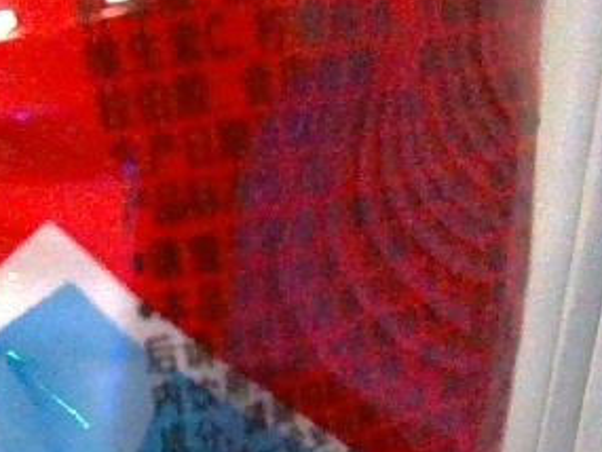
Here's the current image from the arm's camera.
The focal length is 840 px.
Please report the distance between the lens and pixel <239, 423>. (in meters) Somewhere near 0.059 meters.
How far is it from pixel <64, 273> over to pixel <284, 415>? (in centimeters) My estimate is 1.9 centimeters.
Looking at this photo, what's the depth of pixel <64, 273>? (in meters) Maybe 0.056 meters.
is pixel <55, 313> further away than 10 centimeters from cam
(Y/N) N.
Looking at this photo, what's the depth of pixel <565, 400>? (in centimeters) Pixel <565, 400> sits about 63.6 centimeters away.
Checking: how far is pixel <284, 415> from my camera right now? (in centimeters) 6.0 centimeters or so.
